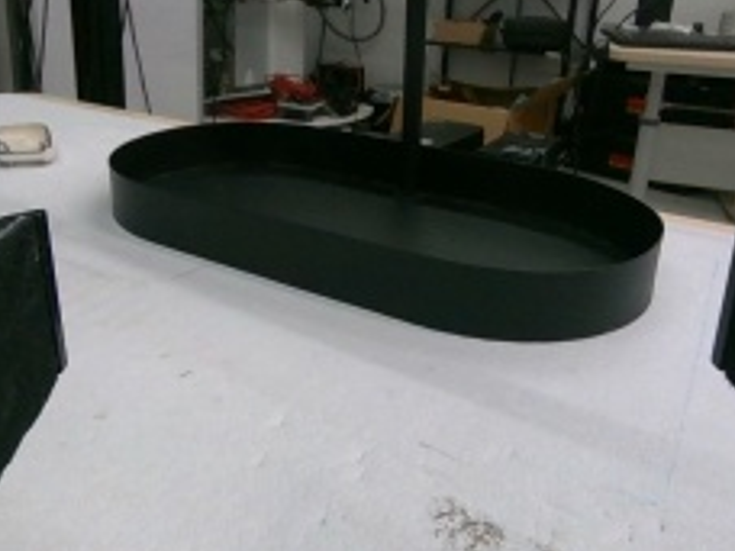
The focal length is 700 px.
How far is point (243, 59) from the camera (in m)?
3.482
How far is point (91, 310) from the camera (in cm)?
28.4
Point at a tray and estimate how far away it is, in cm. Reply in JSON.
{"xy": [388, 227], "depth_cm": 38.3}
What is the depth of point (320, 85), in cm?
357.3
